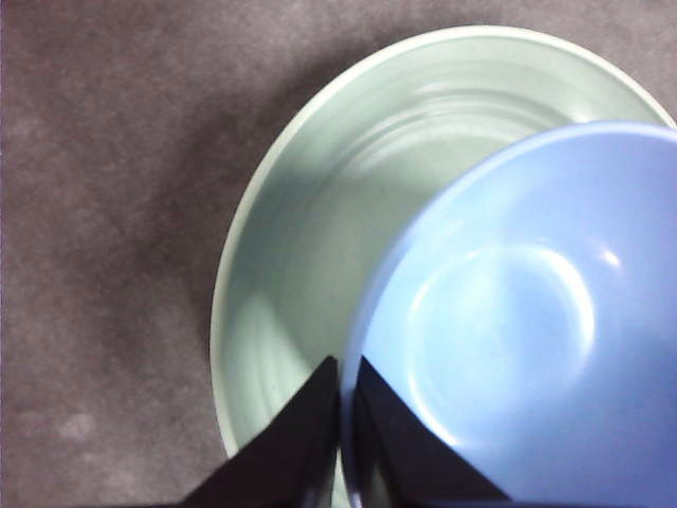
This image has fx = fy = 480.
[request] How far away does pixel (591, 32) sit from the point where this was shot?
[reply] 203 mm.
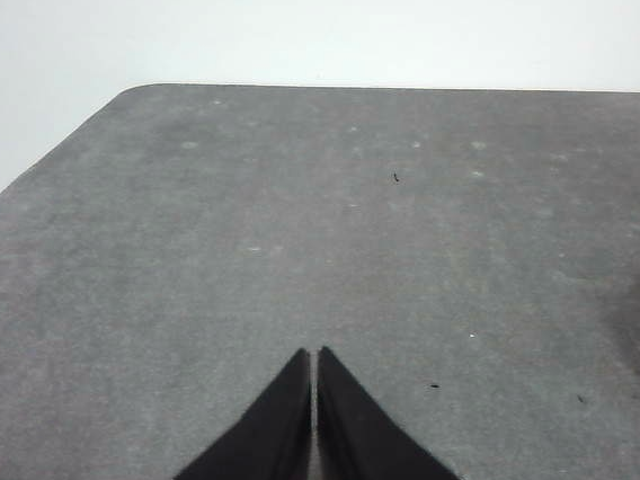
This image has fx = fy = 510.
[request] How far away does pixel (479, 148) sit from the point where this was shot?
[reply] 529 mm.
